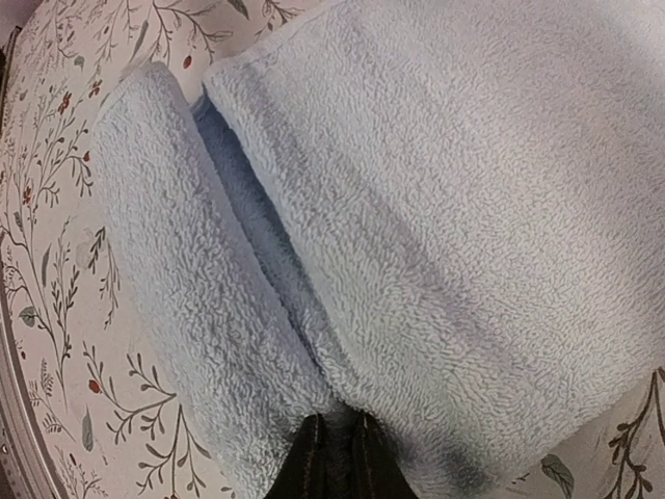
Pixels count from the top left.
Operator: the depth at pixel (504, 98), in centimeters? A rough figure will do.
Robot: 9 centimetres
Operator: Which object lies further away from the lens, pixel (522, 370) or pixel (337, 204)?
Robot: pixel (337, 204)
Operator: which one is more distant pixel (604, 376) or pixel (43, 395)
Robot: pixel (43, 395)
Operator: What's the distance between pixel (193, 414) and pixel (337, 204), in centimeters? A rough figure will do.
Robot: 8 centimetres
Operator: Camera-to-pixel (323, 413) range, in centimeters? A rough figure will do.
Robot: 9 centimetres
